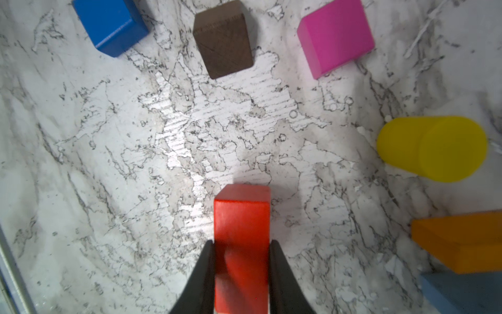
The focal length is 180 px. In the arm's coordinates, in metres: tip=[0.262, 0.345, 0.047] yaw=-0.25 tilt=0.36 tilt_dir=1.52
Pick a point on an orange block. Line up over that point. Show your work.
Orange block: at (243, 201)
Spot straight below the gripper: (242, 251)
Gap right in the image ≈ 0.001 m
Gap up in the image ≈ 0.028 m
Image right, in the arm's axes = (cos(yaw), sin(yaw)) = (cos(-0.25), sin(-0.25)) = (0.969, -0.247)
Image up, in the arm's axes = (-sin(yaw), cos(yaw)) = (0.247, 0.969)
Move = gap right × image right + gap up × image up = 0.001 × (0.969, -0.247) + 0.028 × (0.247, 0.969) = (0.008, 0.027) m
New position = tip + move = (0.262, 0.345) + (0.008, 0.027) = (0.270, 0.372) m
Length of the move = √(0.008² + 0.027²) = 0.028 m
Lined up already (within 0.02 m)? 0.028 ≥ 0.02, so no
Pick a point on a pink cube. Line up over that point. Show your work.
Pink cube: at (335, 37)
Spot straight below the gripper: (242, 251)
Gap right in the image ≈ 0.049 m
Gap up in the image ≈ 0.106 m
Image right, in the arm's axes = (cos(yaw), sin(yaw)) = (cos(-0.25), sin(-0.25)) = (0.969, -0.247)
Image up, in the arm's axes = (-sin(yaw), cos(yaw)) = (0.247, 0.969)
Move = gap right × image right + gap up × image up = 0.049 × (0.969, -0.247) + 0.106 × (0.247, 0.969) = (0.074, 0.091) m
New position = tip + move = (0.262, 0.345) + (0.074, 0.091) = (0.336, 0.436) m
Length of the move = √(0.074² + 0.091²) = 0.117 m
Lined up already (within 0.02 m)? 0.117 ≥ 0.02, so no
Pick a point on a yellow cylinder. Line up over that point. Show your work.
Yellow cylinder: at (438, 147)
Spot straight below the gripper: (242, 251)
Gap right in the image ≈ 0.093 m
Gap up in the image ≈ 0.053 m
Image right, in the arm's axes = (cos(yaw), sin(yaw)) = (cos(-0.25), sin(-0.25)) = (0.969, -0.247)
Image up, in the arm's axes = (-sin(yaw), cos(yaw)) = (0.247, 0.969)
Move = gap right × image right + gap up × image up = 0.093 × (0.969, -0.247) + 0.053 × (0.247, 0.969) = (0.103, 0.028) m
New position = tip + move = (0.262, 0.345) + (0.103, 0.028) = (0.365, 0.373) m
Length of the move = √(0.103² + 0.028²) = 0.107 m
Lined up already (within 0.02 m)? 0.107 ≥ 0.02, so no
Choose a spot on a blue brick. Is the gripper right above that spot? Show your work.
Blue brick: at (110, 18)
Spot straight below the gripper: (242, 251)
Gap right in the image ≈ -0.079 m
Gap up in the image ≈ 0.122 m
Image right, in the arm's axes = (cos(yaw), sin(yaw)) = (cos(-0.25), sin(-0.25)) = (0.969, -0.247)
Image up, in the arm's axes = (-sin(yaw), cos(yaw)) = (0.247, 0.969)
Move = gap right × image right + gap up × image up = -0.079 × (0.969, -0.247) + 0.122 × (0.247, 0.969) = (-0.046, 0.138) m
New position = tip + move = (0.262, 0.345) + (-0.046, 0.138) = (0.216, 0.483) m
Length of the move = √((-0.046)² + 0.138²) = 0.145 m
Lined up (within 0.02 m)? 0.145 ≥ 0.02, so no
